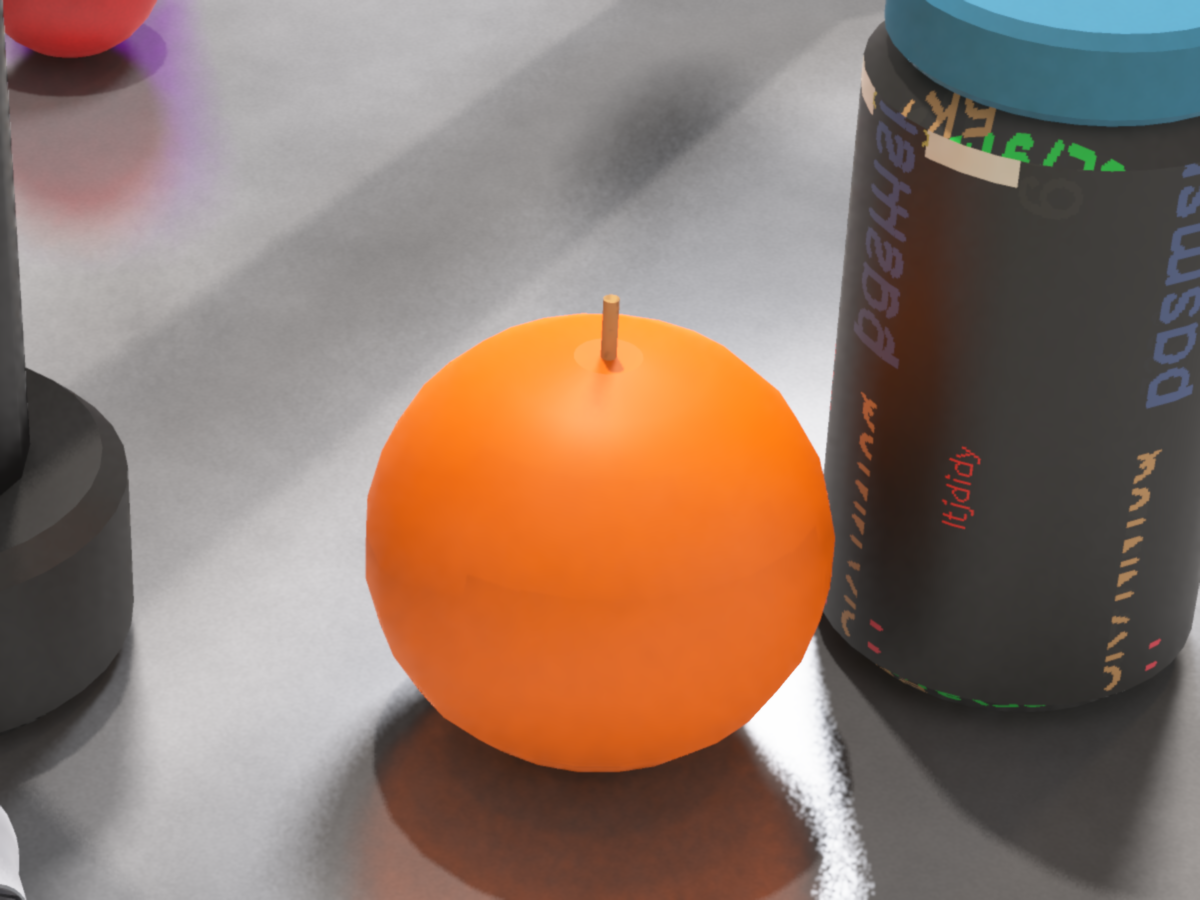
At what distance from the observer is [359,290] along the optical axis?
646 mm

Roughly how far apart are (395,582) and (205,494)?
96 millimetres

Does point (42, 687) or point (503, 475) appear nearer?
point (503, 475)

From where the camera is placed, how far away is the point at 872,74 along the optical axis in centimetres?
49.9

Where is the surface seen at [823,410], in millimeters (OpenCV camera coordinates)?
(42, -7, 615)

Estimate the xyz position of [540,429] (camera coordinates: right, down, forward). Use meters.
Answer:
(-0.009, -0.003, 0.485)

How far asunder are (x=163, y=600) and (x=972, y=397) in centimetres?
14.6

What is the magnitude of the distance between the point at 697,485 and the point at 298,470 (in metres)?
0.13

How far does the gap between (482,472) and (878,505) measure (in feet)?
0.24

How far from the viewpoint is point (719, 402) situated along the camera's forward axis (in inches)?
19.41

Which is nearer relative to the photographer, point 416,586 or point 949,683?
point 416,586

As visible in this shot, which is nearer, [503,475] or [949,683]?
[503,475]

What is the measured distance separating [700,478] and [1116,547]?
0.07 m

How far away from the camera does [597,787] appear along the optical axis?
1.697 ft

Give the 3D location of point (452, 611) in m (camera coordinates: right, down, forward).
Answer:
(-0.022, 0.024, 0.487)

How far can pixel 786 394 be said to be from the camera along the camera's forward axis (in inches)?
24.39

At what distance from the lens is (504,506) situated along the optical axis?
48.1 cm

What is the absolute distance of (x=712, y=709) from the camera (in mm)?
494

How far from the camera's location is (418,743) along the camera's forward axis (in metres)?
0.53

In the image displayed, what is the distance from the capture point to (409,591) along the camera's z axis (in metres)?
0.49

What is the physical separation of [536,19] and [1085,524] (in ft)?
0.93
